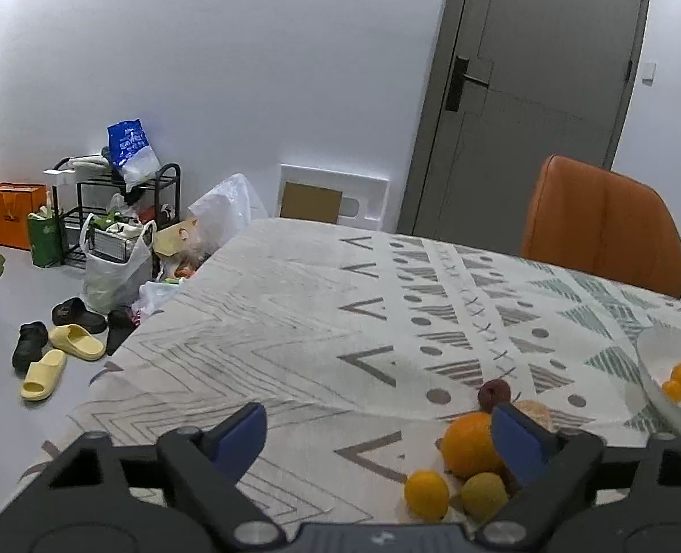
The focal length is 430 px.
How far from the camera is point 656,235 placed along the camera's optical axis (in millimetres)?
780

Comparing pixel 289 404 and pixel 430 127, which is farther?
pixel 430 127

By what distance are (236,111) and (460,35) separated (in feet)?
3.18

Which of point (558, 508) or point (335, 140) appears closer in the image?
point (558, 508)

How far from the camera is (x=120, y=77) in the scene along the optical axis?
1606 mm

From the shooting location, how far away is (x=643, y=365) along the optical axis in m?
0.29

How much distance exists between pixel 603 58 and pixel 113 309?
229.5cm

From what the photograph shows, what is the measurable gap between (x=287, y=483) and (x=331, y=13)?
1.72 metres

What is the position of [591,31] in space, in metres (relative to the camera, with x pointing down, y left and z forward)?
(-1.085, -1.031, 1.354)

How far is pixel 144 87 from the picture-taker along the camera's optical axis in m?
1.63

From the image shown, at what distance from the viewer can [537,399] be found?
0.979 feet

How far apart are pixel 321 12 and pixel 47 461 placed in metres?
1.73

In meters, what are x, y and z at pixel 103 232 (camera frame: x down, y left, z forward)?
(-0.187, 0.947, 1.495)

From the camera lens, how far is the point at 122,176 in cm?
159.6

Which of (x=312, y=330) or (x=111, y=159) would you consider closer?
(x=312, y=330)

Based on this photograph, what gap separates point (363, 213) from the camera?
1785mm

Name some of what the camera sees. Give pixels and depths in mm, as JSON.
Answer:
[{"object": "orange chair", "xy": [606, 228], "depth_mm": 812}, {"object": "patterned tablecloth", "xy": [329, 316], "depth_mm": 365}, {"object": "small yellow citrus", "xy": [426, 492], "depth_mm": 196}, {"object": "rack", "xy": [80, 211], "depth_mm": 1866}, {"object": "white plate", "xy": [651, 350], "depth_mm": 340}]

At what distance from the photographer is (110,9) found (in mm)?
1456
